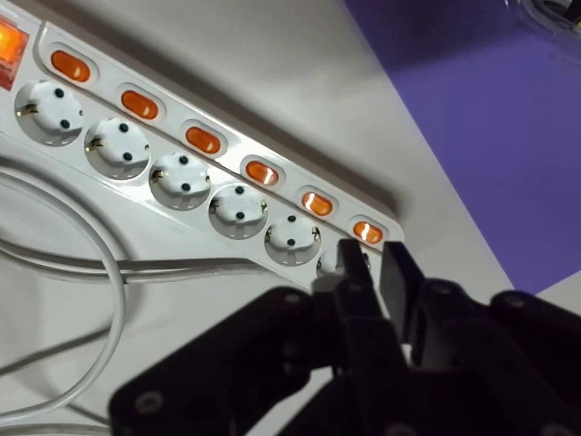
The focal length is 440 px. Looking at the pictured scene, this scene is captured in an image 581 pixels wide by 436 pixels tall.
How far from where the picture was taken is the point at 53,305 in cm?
35.8

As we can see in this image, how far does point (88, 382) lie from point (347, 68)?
299 millimetres

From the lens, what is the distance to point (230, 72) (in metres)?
0.291

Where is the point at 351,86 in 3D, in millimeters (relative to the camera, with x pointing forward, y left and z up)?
(299, -41, 88)

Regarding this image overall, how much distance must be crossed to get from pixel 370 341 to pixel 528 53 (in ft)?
0.910

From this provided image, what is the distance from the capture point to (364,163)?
0.321 metres

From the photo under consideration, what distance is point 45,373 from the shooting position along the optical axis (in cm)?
38.5

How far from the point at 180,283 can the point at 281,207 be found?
0.119 m

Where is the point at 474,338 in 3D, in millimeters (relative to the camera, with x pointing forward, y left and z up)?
(97, -40, -27)

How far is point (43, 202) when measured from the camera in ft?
1.002

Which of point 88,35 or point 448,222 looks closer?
point 88,35

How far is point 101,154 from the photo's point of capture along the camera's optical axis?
0.945ft

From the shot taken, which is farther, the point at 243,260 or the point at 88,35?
the point at 243,260

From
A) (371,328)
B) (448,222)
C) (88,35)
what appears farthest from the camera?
(448,222)

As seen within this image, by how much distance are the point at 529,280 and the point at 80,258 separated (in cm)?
36.1

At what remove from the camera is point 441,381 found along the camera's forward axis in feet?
0.303

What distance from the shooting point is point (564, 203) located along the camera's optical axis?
339mm

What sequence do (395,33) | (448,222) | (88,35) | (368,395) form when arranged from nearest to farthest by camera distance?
1. (368,395)
2. (88,35)
3. (395,33)
4. (448,222)

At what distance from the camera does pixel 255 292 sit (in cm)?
36.1

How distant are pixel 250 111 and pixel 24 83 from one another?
133mm

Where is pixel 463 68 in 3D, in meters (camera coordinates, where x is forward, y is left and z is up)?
(0.296, -0.115, 0.099)

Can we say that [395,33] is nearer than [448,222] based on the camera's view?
Yes

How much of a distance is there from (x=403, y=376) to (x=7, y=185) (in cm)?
30.7
